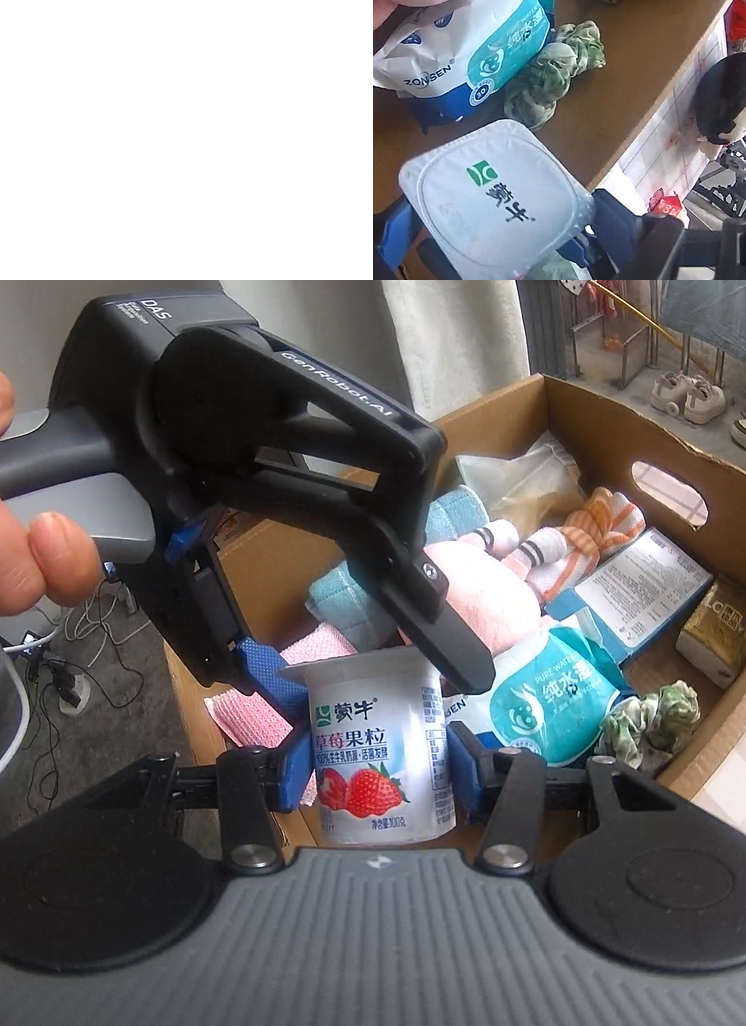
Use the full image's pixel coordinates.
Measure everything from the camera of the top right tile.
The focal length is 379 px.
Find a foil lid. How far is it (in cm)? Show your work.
Position in the image: (498, 204)
Edges: (436, 241), (554, 156)
Size in the image = sqrt((554 - 436)**2 + (241 - 156)**2) = 145 px
True size ~ 5.0 cm
Distance = focal length * true size / size in the image = 379 * 5.0 / 145 = 13.1 cm
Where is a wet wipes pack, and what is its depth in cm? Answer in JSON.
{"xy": [473, 63], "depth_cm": 22.0}
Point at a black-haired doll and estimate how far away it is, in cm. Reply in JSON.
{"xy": [730, 98], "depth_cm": 49.0}
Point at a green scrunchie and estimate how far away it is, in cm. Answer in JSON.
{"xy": [554, 73], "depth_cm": 26.0}
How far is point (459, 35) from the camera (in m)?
0.207
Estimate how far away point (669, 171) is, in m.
0.648
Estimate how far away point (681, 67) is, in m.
0.267
